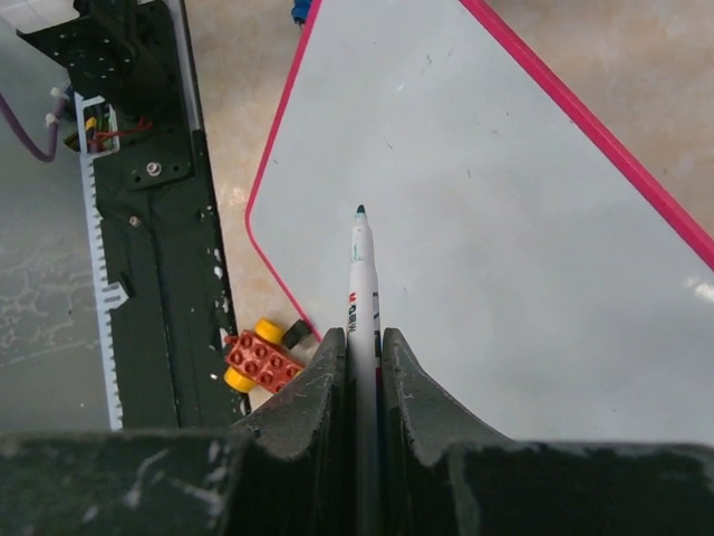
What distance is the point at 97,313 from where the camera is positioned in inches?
18.45

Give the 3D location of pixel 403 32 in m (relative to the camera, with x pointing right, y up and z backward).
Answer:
(0.023, 0.114, -0.233)

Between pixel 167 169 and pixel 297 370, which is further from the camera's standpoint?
pixel 167 169

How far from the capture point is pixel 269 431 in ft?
0.229

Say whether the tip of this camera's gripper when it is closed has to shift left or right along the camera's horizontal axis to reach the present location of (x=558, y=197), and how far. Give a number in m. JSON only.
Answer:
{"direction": "right", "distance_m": 0.084}

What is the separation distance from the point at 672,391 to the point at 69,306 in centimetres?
49.6

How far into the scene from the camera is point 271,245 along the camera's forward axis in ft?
1.322

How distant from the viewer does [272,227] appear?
1.282 feet

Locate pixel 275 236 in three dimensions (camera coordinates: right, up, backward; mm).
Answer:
(-65, 26, -394)

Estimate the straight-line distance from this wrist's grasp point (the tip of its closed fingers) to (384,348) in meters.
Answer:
0.029

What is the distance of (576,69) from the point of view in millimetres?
426

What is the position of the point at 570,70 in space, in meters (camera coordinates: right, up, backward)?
(0.194, 0.179, -0.427)

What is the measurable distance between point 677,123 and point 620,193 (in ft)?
0.961

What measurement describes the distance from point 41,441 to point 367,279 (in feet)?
0.405

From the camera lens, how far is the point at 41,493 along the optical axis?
3.2 cm

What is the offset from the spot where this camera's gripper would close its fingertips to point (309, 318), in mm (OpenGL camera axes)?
(-42, -20, -253)

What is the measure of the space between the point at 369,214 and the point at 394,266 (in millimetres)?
36

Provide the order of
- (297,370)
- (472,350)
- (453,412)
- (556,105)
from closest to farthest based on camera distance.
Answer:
(453,412)
(556,105)
(472,350)
(297,370)

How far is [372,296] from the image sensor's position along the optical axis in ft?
0.493

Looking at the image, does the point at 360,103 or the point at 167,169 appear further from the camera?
the point at 167,169

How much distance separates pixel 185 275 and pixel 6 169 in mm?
238

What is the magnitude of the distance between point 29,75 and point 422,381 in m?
0.613

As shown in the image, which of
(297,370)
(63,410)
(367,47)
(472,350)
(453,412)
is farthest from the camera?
(63,410)

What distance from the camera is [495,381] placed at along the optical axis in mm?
278

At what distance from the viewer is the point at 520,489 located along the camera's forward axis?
31 millimetres

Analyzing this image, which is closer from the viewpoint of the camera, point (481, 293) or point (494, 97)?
point (494, 97)

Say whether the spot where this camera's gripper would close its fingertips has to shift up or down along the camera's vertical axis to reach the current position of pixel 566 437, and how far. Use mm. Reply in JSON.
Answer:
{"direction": "down", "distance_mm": 71}
